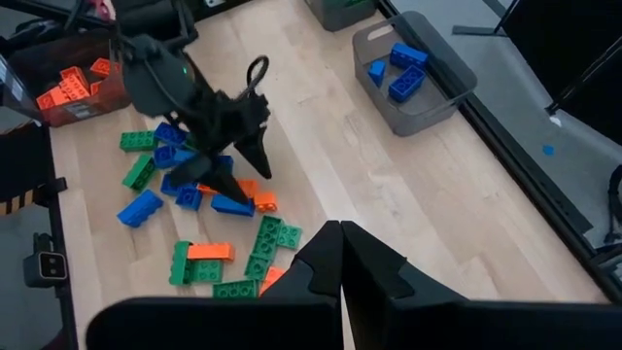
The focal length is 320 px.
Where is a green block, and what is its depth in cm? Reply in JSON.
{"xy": [139, 176], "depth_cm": 53.4}
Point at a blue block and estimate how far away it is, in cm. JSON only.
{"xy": [146, 204], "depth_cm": 51.2}
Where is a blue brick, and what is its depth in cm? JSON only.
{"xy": [247, 212], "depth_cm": 50.1}
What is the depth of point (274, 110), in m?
0.598
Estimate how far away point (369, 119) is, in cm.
57.4
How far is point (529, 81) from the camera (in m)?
1.525
